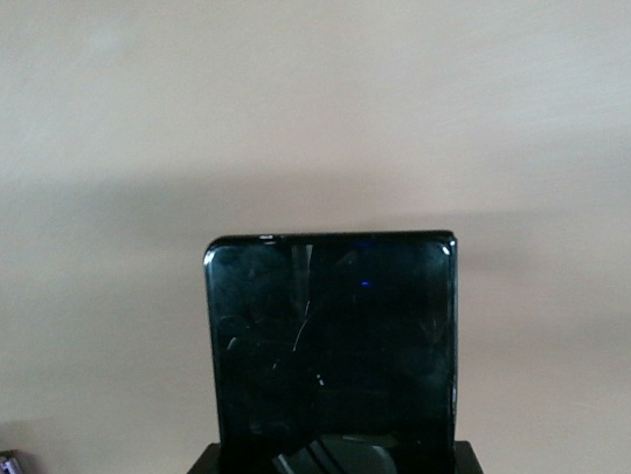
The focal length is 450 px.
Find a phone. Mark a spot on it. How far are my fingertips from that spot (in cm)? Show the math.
Where the fingertips would meet: pixel (341, 457), depth ≈ 16.4 cm
Phone: pixel (333, 327), depth ≈ 12.9 cm
Ahead = object depth - fingertip depth = 12.9 - 16.4 = -3.5 cm
Right of the fingertips ≈ 0.0 cm
Down from the fingertips ≈ -5.1 cm
Total distance = √(ahead² + right² + down²) = √((-3.5)² + 0.0² + (-5.1)²) = 6.2 cm
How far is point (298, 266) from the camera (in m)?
0.126
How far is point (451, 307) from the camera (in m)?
0.130
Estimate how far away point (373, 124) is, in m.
0.190
